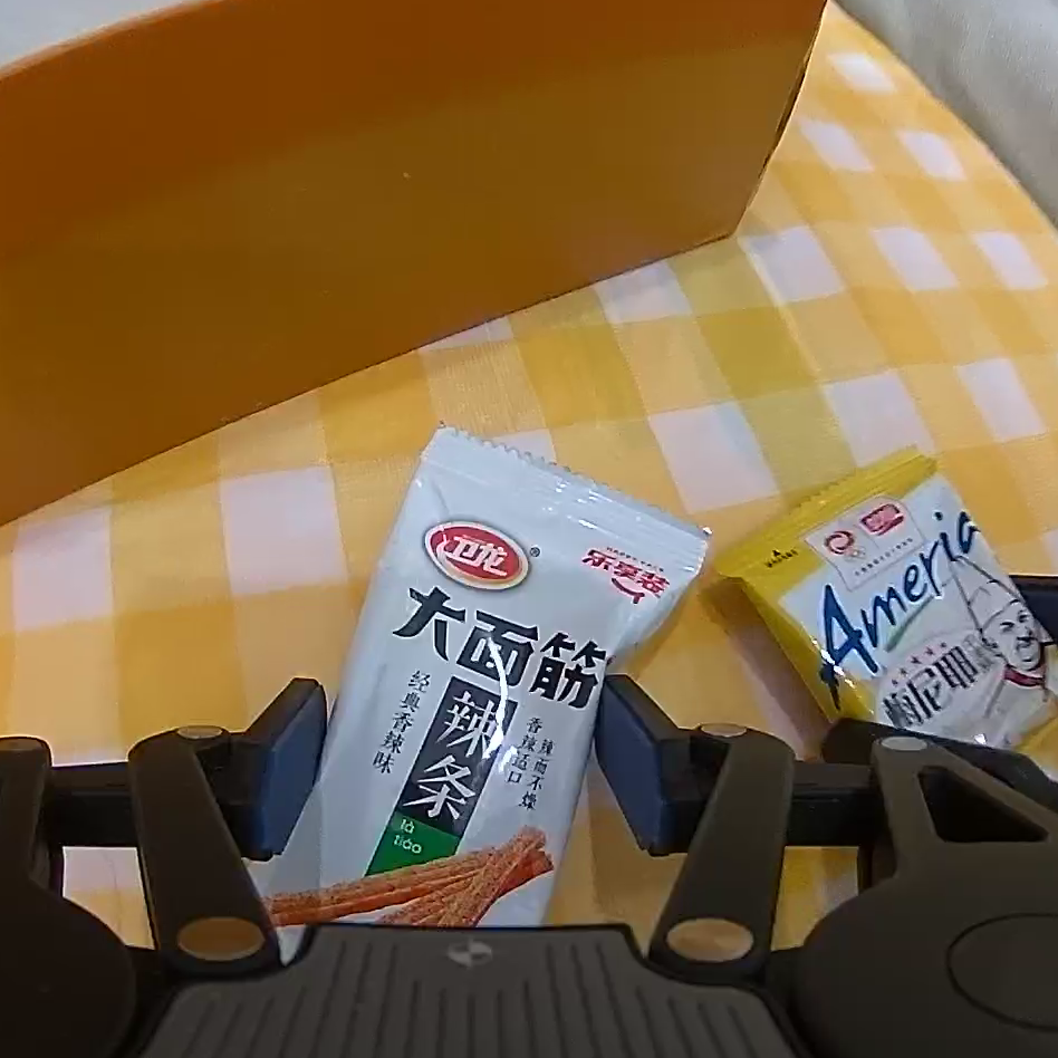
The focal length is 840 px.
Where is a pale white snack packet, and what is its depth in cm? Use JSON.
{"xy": [517, 577], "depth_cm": 15.3}
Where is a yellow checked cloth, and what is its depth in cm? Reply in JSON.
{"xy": [888, 299], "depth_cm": 24.6}
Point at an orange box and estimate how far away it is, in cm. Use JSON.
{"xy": [144, 118], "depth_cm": 12.4}
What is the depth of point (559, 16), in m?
0.149
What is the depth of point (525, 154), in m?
0.180
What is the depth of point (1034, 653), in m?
0.155
